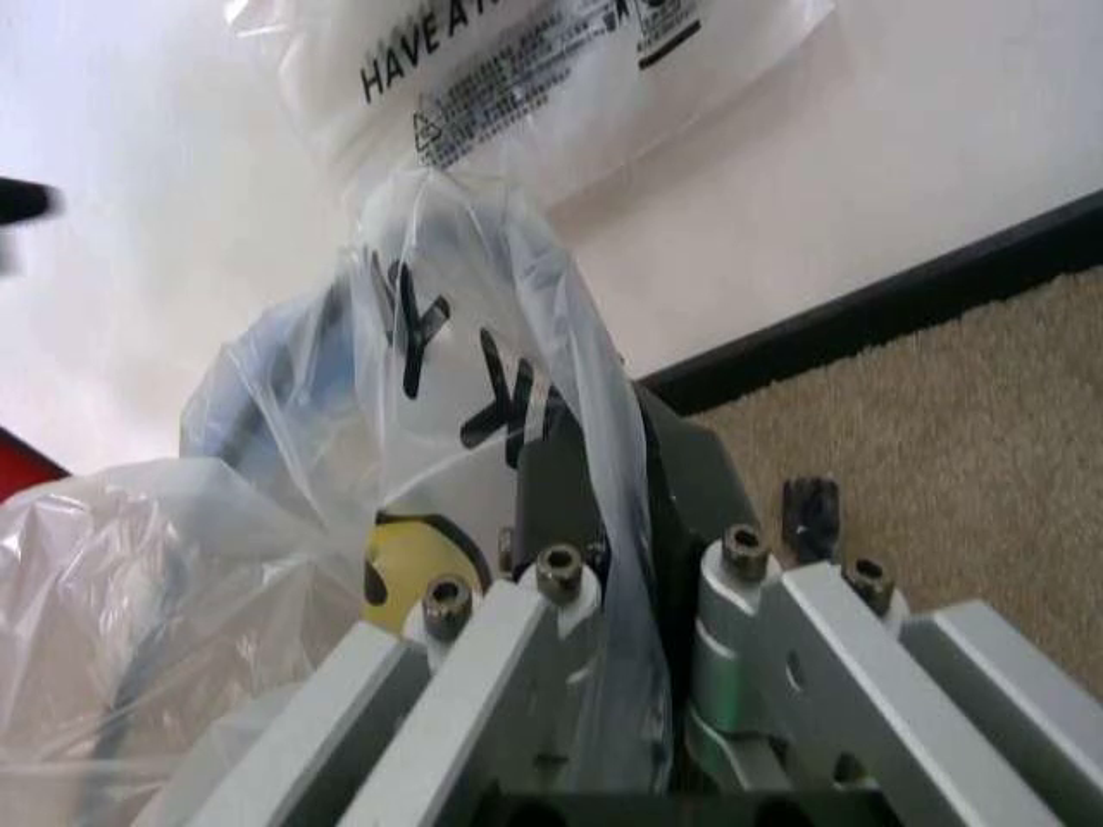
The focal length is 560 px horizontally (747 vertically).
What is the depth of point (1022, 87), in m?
0.348
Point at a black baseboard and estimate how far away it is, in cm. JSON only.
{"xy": [1059, 242], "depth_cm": 39.8}
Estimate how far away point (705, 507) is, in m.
0.099
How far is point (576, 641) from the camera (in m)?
0.085
